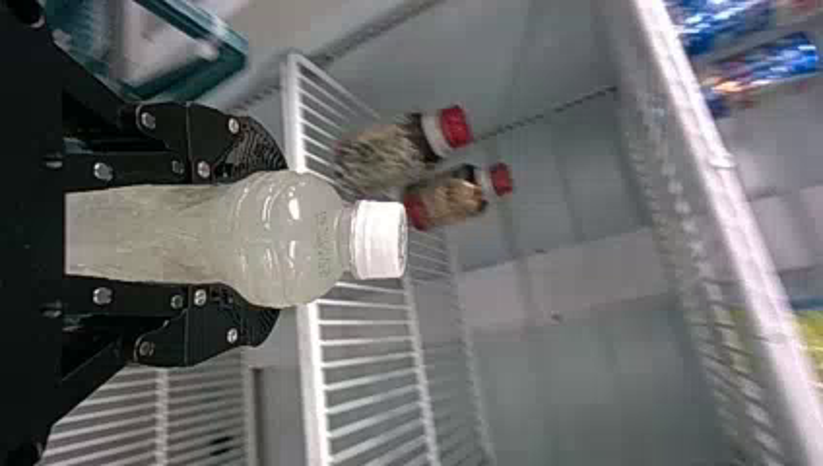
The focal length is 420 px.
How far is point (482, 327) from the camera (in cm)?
60.4
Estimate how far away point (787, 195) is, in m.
0.465
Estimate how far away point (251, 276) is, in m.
0.145
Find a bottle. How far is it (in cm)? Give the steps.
Position in the image: (393, 150)
Edges: (336, 174), (468, 126)
Apparent span = √((468 − 336)² + (174 − 126)²) = 140 px
Real span ≈ 13.0 cm
Depth = focal length × real span / apparent span = 420 × 13.0 / 140 = 39.0 cm
